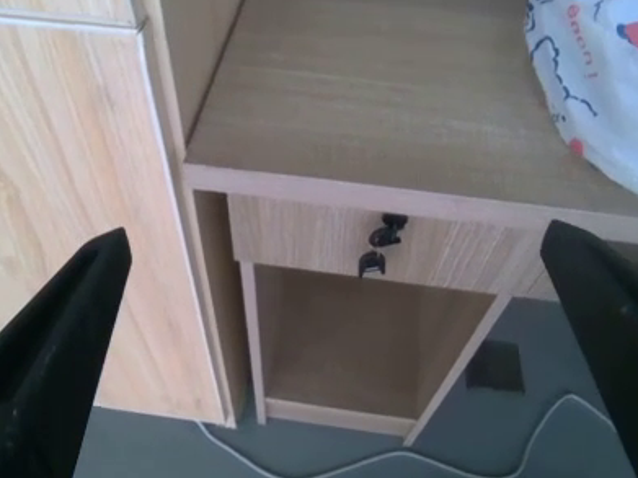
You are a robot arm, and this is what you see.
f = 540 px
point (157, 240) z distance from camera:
528 millimetres.
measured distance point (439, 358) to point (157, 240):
493 millimetres.
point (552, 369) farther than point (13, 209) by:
636 millimetres.
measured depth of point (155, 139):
426 millimetres.
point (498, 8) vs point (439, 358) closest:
Point (498, 8).
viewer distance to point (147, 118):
410 millimetres.
